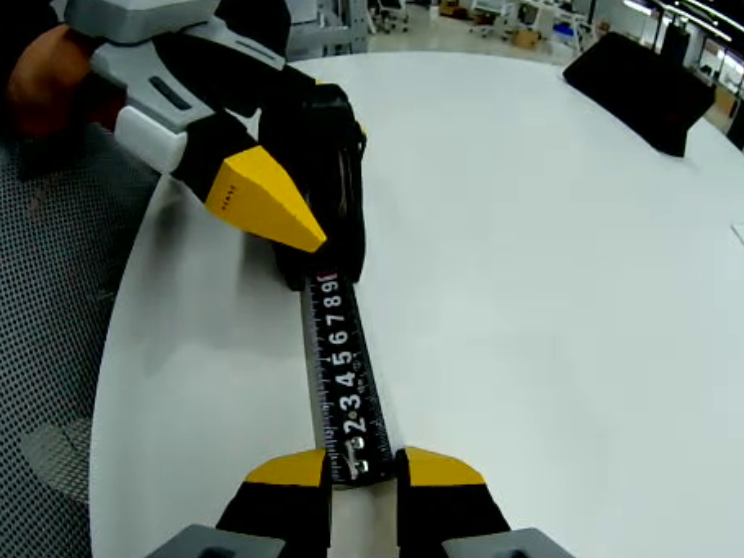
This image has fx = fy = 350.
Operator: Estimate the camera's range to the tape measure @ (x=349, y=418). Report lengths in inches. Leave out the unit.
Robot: 4.6
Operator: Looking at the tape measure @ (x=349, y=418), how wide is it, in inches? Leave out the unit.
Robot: 0.9
